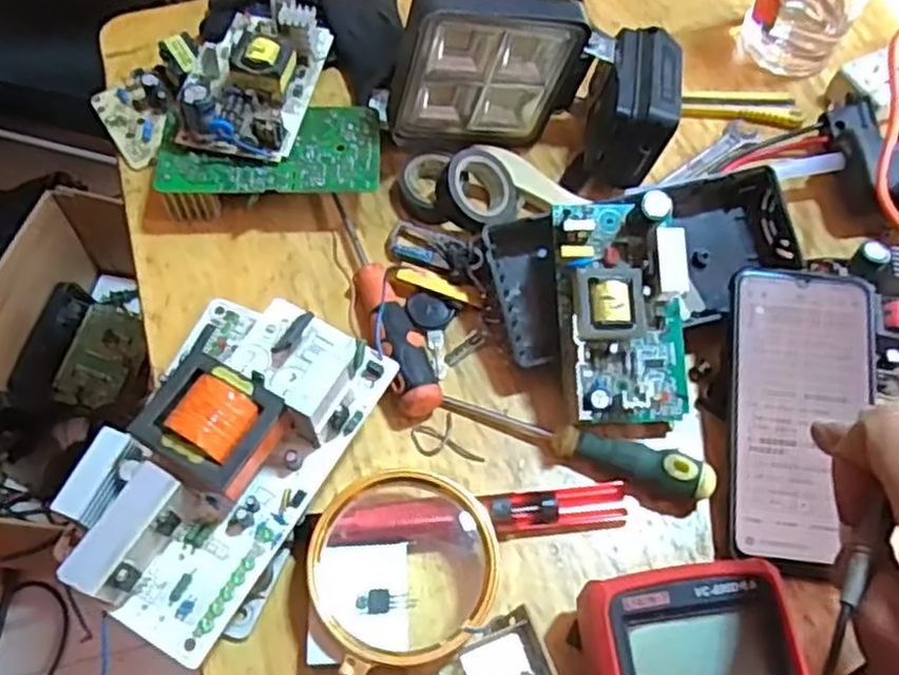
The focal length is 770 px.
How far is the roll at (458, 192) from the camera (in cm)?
49.5
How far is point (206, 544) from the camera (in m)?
0.332
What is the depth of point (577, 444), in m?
0.410
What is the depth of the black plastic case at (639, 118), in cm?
50.2
